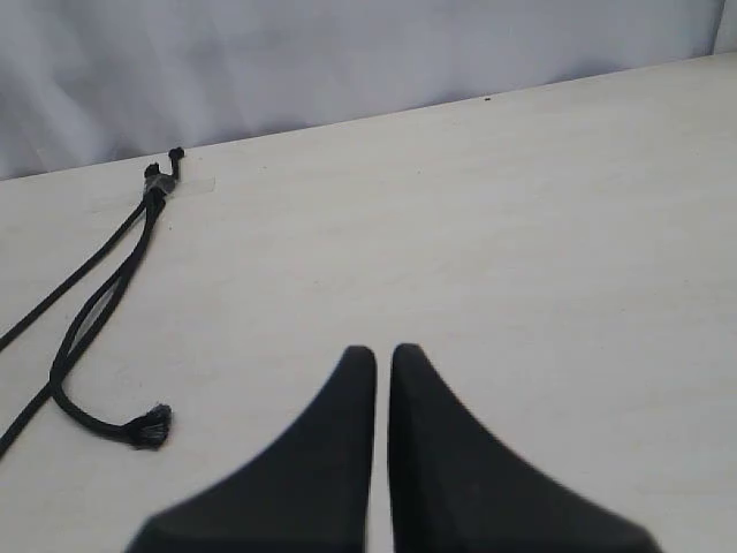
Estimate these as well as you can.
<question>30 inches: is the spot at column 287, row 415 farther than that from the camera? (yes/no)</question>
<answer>No</answer>
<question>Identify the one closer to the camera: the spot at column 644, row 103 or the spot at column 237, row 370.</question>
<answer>spot at column 237, row 370</answer>
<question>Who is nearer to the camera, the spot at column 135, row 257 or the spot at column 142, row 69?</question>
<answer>spot at column 135, row 257</answer>
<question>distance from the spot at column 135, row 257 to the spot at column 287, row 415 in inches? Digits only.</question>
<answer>9.8</answer>
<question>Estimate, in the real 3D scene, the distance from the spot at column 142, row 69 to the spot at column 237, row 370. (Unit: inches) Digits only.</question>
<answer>17.1</answer>
